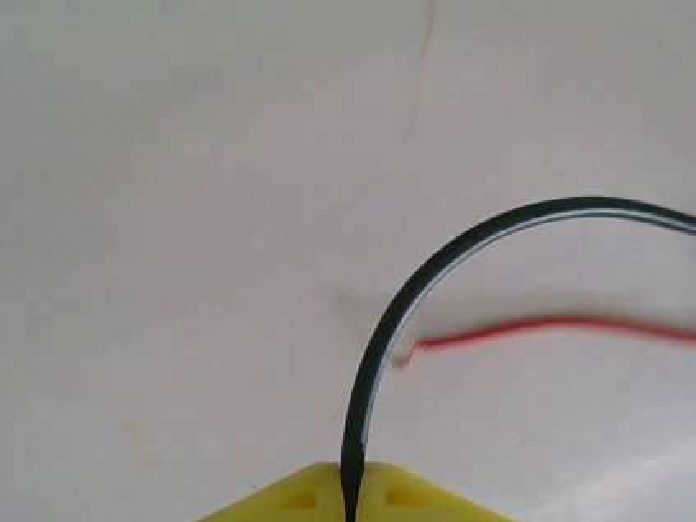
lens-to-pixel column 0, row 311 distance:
7.2 in
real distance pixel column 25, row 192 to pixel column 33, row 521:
3.7 in
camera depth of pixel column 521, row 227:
7.2 in
